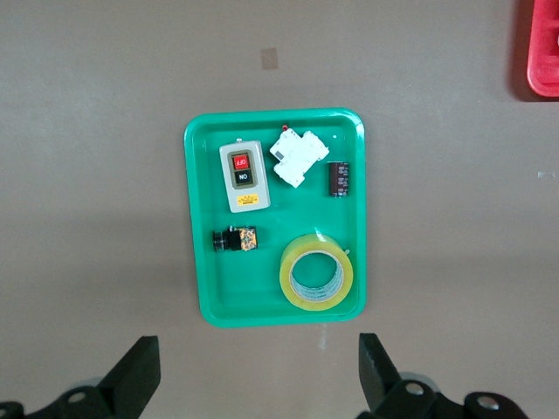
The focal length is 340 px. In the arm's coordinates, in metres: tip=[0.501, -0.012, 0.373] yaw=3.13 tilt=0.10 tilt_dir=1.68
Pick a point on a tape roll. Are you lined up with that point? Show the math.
Tape roll: pixel (319, 298)
Spot straight below the gripper: (272, 207)
Error right in the image: about 0.069 m
Error up in the image: about -0.136 m
Image right, in the arm's axes = (cos(yaw), sin(yaw)) = (cos(3.13), sin(3.13)) = (-1.000, 0.012)
Image up, in the arm's axes = (-sin(yaw), cos(yaw)) = (-0.012, -1.000)
Move = error right * image right + error up * image up = 0.069 * (-1.000, 0.012) + (-0.136) * (-0.012, -1.000) = (-0.067, 0.137) m
Target = tip + move = (0.501, -0.012) + (-0.067, 0.137) = (0.434, 0.125) m
Distance to move = sqrt((-0.067)^2 + 0.137^2) = 0.153 m
Lined up (within 0.02 m)? 0.153 >= 0.02, so no
